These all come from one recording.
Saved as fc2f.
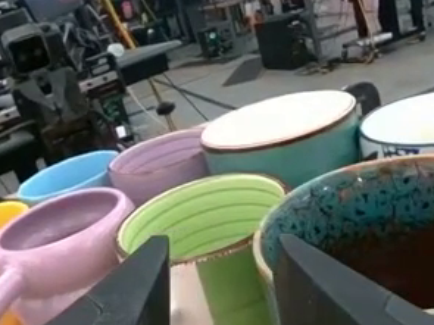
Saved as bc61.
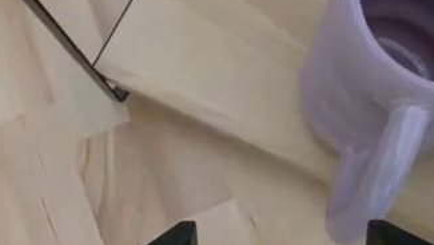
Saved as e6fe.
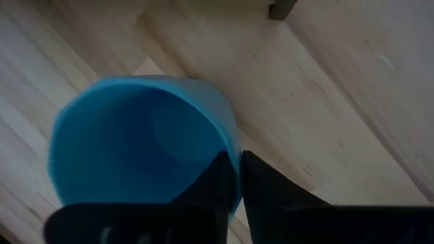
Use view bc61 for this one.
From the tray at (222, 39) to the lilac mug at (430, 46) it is 12.3 cm.
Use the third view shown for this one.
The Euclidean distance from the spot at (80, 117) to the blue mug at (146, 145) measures 5.5 cm.
